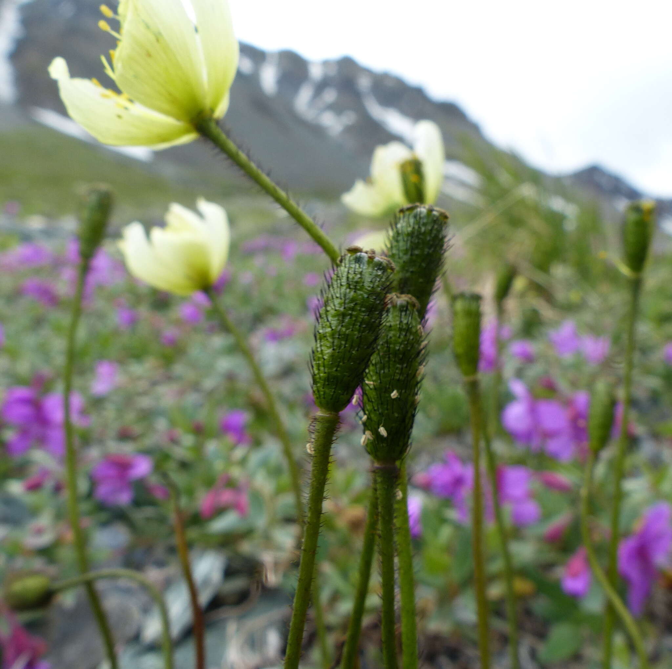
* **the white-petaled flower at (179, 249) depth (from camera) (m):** 0.140
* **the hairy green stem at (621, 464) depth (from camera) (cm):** 13.0
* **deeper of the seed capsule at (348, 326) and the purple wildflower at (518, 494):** purple wildflower
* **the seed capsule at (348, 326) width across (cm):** 0.6
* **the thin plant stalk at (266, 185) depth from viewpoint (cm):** 9.5
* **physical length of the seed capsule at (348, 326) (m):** 0.017
